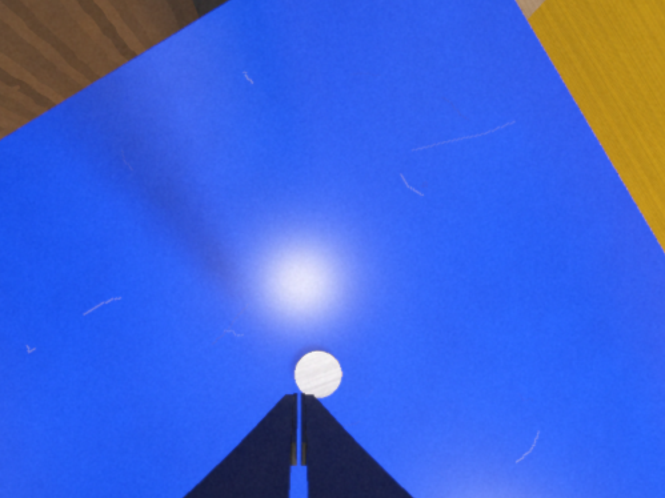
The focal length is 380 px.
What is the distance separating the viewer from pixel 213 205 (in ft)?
0.579

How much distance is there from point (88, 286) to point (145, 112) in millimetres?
86

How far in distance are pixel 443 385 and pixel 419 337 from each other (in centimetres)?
2.6

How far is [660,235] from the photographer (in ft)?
2.023

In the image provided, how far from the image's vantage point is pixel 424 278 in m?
0.184

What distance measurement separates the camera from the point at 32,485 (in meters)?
0.163

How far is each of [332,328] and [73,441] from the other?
13.3cm

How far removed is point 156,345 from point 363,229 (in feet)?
0.367

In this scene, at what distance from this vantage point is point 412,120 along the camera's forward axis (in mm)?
187

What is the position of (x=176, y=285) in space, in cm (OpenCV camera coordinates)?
(-7.4, 1.7, 17.3)

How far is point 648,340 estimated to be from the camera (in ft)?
0.634

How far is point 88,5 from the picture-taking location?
0.526 meters

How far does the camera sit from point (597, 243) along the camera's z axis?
19.3cm

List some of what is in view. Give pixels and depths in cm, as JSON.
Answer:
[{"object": "coin", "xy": [317, 373], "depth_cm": 17.6}]

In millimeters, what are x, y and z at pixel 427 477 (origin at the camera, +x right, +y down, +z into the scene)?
(45, 110, 181)
